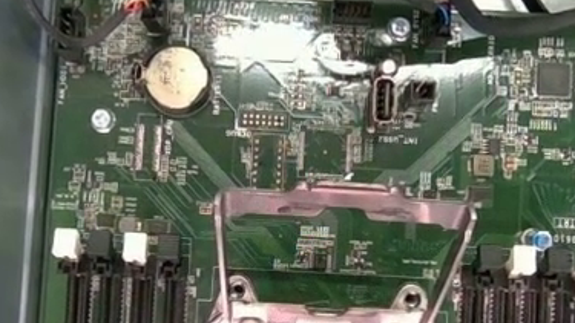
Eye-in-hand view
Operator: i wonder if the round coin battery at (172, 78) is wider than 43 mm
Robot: No.
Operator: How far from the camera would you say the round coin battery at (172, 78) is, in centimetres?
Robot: I'd estimate 19.2 cm.
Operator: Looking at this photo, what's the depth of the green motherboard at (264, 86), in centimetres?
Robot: Depth: 19.8 cm.
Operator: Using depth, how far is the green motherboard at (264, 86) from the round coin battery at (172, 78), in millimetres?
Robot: About 29 mm apart.
